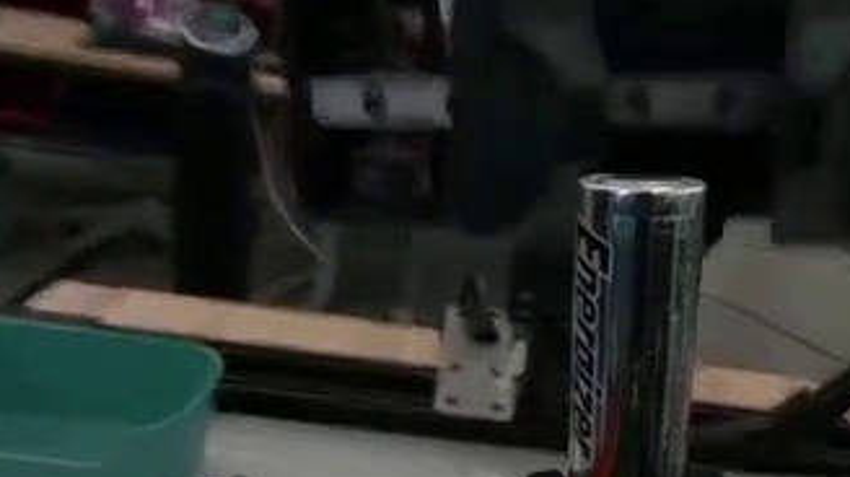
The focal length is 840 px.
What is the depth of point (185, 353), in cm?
46.8
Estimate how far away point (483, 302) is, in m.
0.678
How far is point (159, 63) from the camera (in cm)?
240.2
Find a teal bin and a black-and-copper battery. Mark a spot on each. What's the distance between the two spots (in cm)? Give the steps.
Teal bin: at (27, 413), depth ≈ 47.1 cm
Black-and-copper battery: at (636, 265), depth ≈ 9.0 cm
Offset in the image plane ≈ 30.3 cm
Depth offset = 47.1 − 9.0 = 38.1 cm
Total distance = √(offset in the image plane² + depth offset²) = √(30.3² + 38.1²) = 48.7 cm
